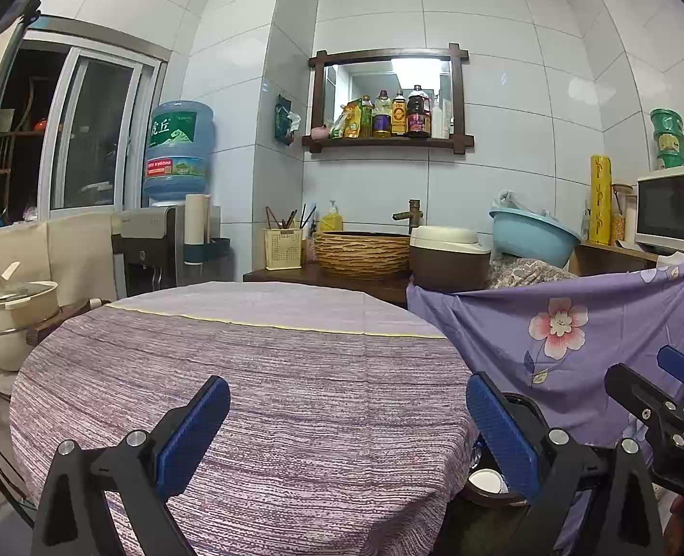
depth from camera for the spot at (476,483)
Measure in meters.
The spot at (476,483) sits about 0.347 meters away.
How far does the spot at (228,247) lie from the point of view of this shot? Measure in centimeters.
It's 104.4 centimeters away.
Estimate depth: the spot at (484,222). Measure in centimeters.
Roughly 114.6 centimeters from the viewpoint.
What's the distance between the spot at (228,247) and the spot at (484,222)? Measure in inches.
Just about 41.1 inches.
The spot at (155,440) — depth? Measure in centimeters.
The camera is 6.5 centimeters from the spot at (155,440).
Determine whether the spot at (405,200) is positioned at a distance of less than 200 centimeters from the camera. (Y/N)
Y.
